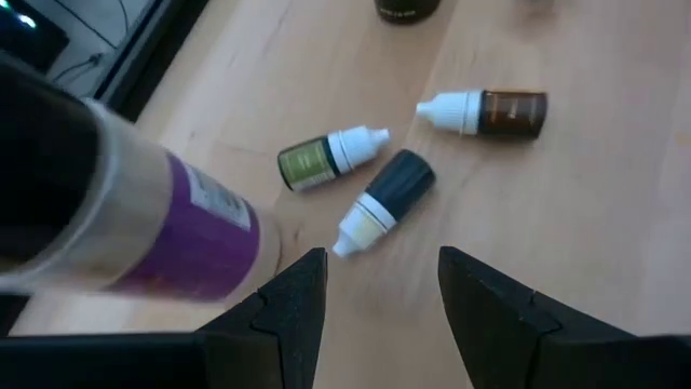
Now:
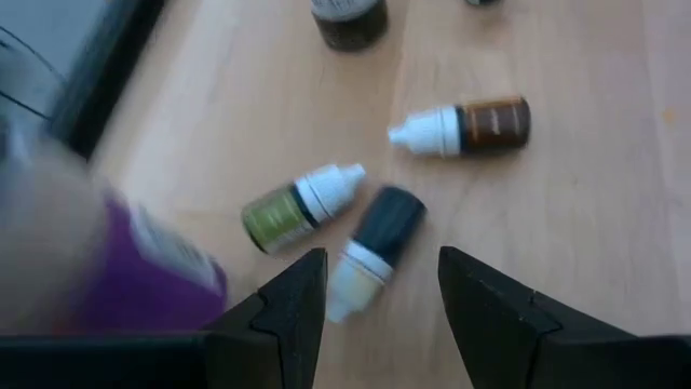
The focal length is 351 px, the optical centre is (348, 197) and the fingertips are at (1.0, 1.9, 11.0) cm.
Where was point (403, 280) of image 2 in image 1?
[404, 234]
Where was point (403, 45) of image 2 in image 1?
[449, 25]
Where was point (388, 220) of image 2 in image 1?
[399, 181]
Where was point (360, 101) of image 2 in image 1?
[398, 72]
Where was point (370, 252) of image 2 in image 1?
[379, 204]
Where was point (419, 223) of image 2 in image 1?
[426, 188]
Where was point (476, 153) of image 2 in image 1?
[491, 137]
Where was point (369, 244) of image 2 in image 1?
[379, 198]
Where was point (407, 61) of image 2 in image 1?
[450, 40]
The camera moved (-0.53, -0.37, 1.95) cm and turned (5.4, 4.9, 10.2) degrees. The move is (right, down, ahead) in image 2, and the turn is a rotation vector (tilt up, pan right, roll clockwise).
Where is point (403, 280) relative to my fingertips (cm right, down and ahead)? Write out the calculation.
Same point in image 1: (404, 234)
Lens distortion: small
With the camera's turn undone = (404, 234) rotated by (-5.4, -4.9, -10.2) degrees = (383, 259)
Parallax in y = 259 - 280 = -21 px
Pixels from centre = 259 - 197 = 62 px
Depth = (focal length · move down - pixels from centre · move ahead) / parallax = (351 · (-0.37) - 62 · 1.95) / (-21) = (-129.87 - 120.9) / (-21) = -250.77 / (-21) = 11.9 cm
Right of the camera = (x - centre x) · depth / focal length = (403 - 348) · 11.9 / 351 = 1.9 cm
Down from the camera = (y - centre y) · depth / focal length = (280 - 197) · 11.9 / 351 = 2.8 cm
Offset = (right, down, depth) - fingertips = (1.9, 2.8, 11.9) - (1.0, 1.9, 11.0) = (0.9, 0.9, 0.9) cm
Between the fingers? maybe
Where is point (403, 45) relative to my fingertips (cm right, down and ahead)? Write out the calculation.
Same point in image 1: (449, 25)
Lens distortion: small
With the camera's turn undone = (449, 25) rotated by (-5.4, -4.9, -10.2) degrees = (387, 55)
Parallax in x = 387 - 403 = -16 px
Pixels from centre = 387 - 348 = 39 px
Depth = (focal length · move right - pixels from centre · move ahead) / parallax = (351 · (-0.53) - 39 · 1.95) / (-16) = (-186.03 - 76.05) / (-16) = -262.08 / (-16) = 16.4 cm
Right of the camera = (x - centre x) · depth / focal length = (403 - 348) · 16.4 / 351 = 2.6 cm
Down from the camera = (y - centre y) · depth / focal length = (45 - 197) · 16.4 / 351 = -7.1 cm
Offset = (right, down, depth) - fingertips = (2.6, -7.1, 16.4) - (1.0, 1.9, 11.0) = (1.6, -9.0, 5.4) cm
Between the fingers? no
